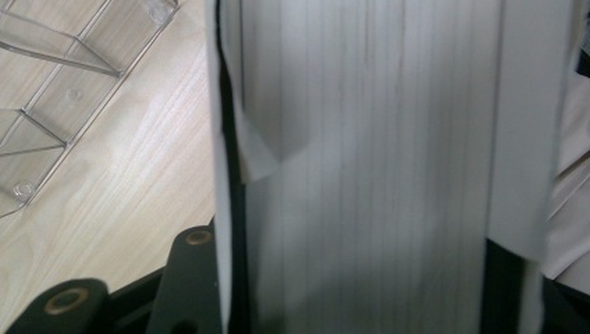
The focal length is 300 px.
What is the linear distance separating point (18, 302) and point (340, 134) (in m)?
0.395

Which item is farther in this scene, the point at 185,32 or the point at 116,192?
the point at 116,192

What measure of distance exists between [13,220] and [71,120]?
0.113 metres

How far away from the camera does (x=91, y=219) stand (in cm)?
28.6

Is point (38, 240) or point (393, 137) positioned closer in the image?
point (393, 137)

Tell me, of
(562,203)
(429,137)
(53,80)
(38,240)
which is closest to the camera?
(429,137)

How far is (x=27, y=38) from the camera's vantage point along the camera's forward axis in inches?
9.87

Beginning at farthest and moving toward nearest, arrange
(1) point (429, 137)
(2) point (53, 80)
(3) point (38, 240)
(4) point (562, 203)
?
(4) point (562, 203), (3) point (38, 240), (2) point (53, 80), (1) point (429, 137)

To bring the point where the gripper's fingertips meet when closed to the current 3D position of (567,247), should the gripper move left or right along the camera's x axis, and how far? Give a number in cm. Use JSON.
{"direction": "right", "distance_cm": 29.4}

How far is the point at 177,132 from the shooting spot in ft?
0.908

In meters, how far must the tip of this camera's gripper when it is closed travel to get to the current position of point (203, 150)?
0.194

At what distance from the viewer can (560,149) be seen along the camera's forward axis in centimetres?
33.5

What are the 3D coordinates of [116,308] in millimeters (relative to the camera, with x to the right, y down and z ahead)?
(-37, 29, 62)

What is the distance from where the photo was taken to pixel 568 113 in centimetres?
34.2

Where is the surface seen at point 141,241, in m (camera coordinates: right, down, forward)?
(-0.151, 0.073, 0.295)

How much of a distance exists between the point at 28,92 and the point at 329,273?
321 millimetres

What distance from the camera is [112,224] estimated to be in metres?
0.289

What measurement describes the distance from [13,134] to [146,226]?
5.47 inches

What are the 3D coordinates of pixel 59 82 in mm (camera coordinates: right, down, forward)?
(-205, -73, 260)

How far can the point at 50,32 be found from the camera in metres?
0.251

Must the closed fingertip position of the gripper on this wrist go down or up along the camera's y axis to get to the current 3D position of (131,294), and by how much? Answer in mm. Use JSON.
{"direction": "down", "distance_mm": 20}

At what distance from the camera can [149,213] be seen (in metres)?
0.290

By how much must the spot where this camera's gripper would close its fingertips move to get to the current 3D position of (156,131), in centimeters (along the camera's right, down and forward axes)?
(-13.7, -4.0, 16.2)

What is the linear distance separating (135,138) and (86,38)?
9.1 centimetres

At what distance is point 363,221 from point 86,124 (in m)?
0.294

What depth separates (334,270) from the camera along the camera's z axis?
0.062 m

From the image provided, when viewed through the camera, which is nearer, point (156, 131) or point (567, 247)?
point (156, 131)
